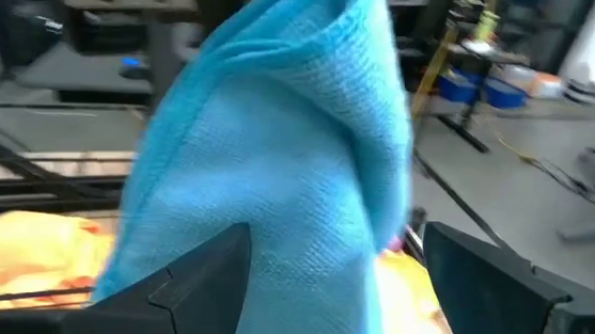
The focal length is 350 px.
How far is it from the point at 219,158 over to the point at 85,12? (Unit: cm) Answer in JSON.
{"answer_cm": 9.1}
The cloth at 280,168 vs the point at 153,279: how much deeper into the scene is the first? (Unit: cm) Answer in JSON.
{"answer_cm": 3.9}
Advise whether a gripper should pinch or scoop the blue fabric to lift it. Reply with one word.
Pinch
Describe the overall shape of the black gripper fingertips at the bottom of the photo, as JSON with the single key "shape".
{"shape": "blocky"}
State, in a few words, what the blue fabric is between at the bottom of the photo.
two black gripper fingers
